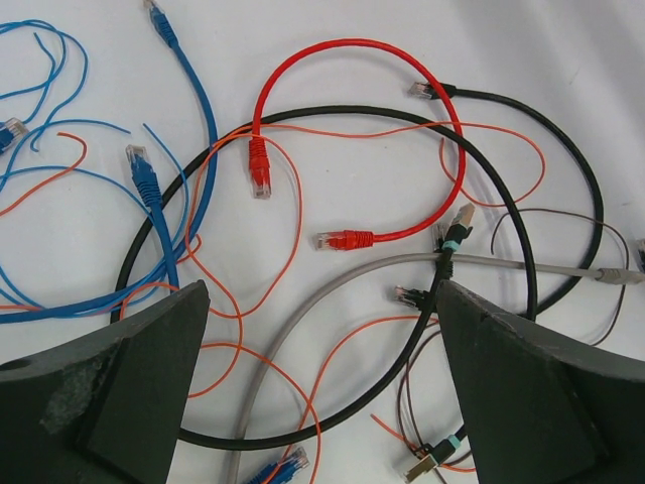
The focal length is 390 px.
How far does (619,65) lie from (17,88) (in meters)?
0.563

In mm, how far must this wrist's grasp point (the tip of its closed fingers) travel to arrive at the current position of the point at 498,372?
70

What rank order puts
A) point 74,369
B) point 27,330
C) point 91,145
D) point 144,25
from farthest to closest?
point 144,25, point 91,145, point 27,330, point 74,369

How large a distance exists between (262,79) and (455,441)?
0.307 meters

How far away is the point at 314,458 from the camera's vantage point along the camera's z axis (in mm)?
252

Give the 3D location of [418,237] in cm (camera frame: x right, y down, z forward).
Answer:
(7.3, -0.6, 31.2)

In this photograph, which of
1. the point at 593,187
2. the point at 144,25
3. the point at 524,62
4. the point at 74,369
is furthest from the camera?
the point at 524,62

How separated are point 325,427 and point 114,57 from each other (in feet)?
1.026

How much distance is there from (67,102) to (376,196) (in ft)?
0.790

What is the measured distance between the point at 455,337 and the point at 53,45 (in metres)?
0.350

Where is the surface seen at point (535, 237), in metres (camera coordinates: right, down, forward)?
(0.180, -0.007, 0.336)

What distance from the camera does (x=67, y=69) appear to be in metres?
0.293

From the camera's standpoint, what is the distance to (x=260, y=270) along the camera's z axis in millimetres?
279

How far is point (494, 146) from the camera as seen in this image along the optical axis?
35.5 cm

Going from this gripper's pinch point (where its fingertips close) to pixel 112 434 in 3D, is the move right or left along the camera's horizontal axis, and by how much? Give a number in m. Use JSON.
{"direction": "left", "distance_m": 0.044}

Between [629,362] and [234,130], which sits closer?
[629,362]

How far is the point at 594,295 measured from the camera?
0.331m

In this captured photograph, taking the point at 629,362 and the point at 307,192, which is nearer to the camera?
the point at 629,362

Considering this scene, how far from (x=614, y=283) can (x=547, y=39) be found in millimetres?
260

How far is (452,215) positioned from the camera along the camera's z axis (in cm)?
32.5

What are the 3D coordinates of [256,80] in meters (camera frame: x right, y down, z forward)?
(-0.057, -0.136, 0.323)

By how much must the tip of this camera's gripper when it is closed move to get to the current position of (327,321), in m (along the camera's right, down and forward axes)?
(0.003, 0.036, 0.129)

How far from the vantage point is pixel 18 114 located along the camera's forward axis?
0.906 ft

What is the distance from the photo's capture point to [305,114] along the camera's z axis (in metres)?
0.318

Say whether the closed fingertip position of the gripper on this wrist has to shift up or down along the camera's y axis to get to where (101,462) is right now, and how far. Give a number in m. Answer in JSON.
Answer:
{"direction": "down", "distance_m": 0.027}

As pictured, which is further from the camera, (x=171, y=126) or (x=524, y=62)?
(x=524, y=62)

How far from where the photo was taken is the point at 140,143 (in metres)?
0.288
